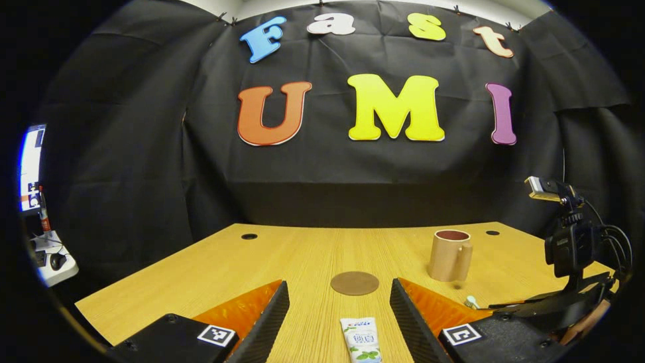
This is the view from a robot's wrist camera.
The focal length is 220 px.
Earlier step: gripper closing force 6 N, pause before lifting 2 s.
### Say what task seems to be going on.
Picking up a small tube

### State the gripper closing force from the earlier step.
6 N

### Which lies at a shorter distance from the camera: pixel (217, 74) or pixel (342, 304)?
Pixel (342, 304)

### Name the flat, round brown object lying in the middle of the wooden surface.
A coaster

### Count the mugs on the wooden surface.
There is one mug.

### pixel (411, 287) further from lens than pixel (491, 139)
No

